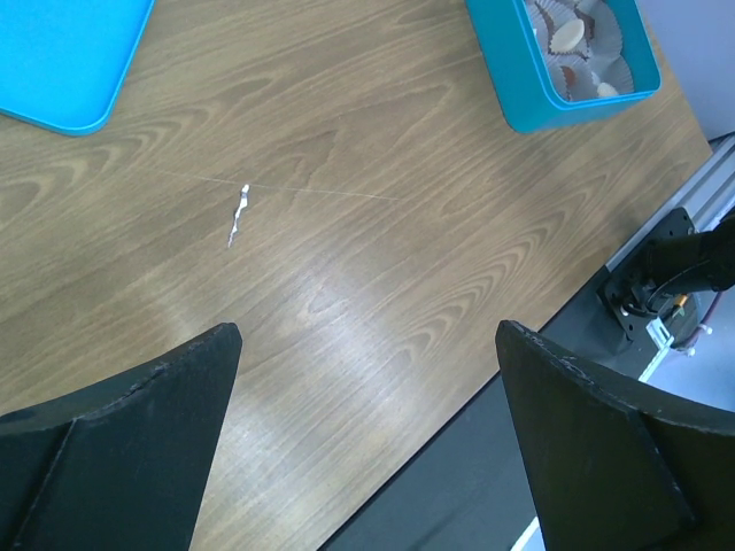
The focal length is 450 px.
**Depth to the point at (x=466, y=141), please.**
Around 0.424 m.

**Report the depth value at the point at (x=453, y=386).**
Around 0.377 m.

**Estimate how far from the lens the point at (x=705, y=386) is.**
Around 0.523 m.

